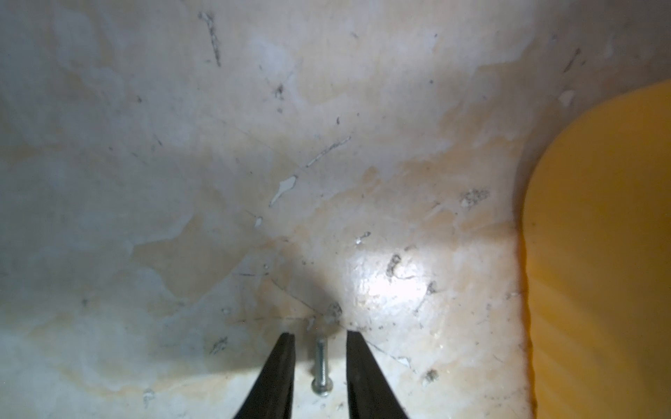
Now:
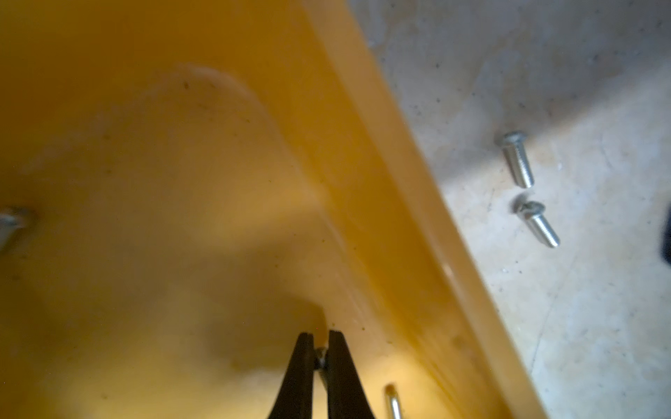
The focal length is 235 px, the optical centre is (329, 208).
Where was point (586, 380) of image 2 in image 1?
out of view
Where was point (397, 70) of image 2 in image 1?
out of view
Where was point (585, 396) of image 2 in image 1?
out of view
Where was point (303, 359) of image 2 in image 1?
on the gripper
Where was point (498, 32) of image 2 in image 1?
out of view
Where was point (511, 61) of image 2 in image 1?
out of view
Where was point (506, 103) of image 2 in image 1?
out of view
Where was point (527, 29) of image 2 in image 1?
out of view
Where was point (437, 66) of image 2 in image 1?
out of view
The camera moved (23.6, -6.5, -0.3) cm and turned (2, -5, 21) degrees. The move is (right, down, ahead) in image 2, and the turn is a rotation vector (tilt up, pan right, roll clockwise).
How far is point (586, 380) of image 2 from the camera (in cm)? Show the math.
Match in image 1: out of view, so can't triangulate
Depth ≈ 11.5 cm
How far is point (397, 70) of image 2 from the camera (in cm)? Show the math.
Match in image 1: out of view, so can't triangulate
Depth ≈ 9.6 cm
